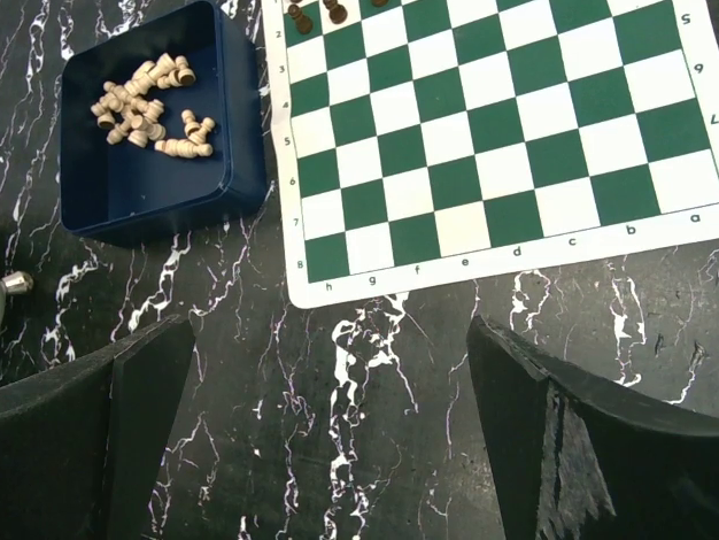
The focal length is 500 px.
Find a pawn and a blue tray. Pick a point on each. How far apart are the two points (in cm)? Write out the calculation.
Pawn: pixel (302, 22), depth ≈ 44.7 cm
Blue tray: pixel (139, 195), depth ≈ 49.4 cm
Gap in the image plane ≈ 22.4 cm
Depth gap = 49.4 - 44.7 = 4.7 cm
Distance = √(gap in the image plane² + depth gap²) = √(22.4² + 4.7²) = 22.9 cm
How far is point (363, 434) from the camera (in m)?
0.379
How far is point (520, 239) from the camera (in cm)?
35.6
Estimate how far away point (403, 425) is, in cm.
36.8
